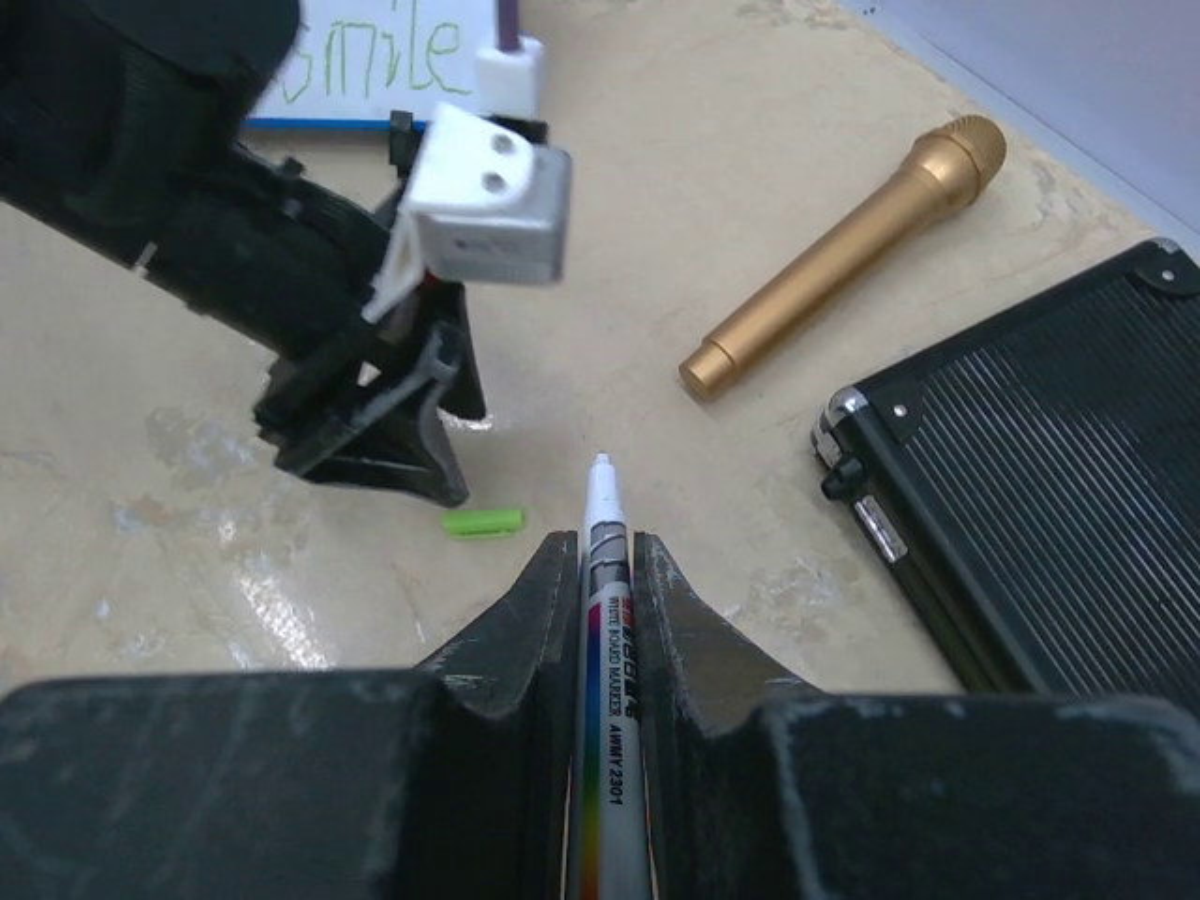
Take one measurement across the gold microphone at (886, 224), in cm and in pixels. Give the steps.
True span ≈ 23.2 cm
Opposite edges: (700, 400), (994, 124)
Span in pixels = √((994 - 700)² + (400 - 124)²) = 403 px
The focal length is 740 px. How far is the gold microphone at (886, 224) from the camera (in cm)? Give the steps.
Depth = focal length × true span / span in pixels = 740 × 23.2 / 403 = 42.6 cm
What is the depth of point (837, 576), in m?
0.38
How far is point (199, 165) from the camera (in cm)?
20.3
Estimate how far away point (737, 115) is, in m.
0.48
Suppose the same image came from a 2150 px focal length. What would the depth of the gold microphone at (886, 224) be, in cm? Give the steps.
Depth = focal length × true span / span in pixels = 2150 × 23.2 / 403 = 123.8 cm
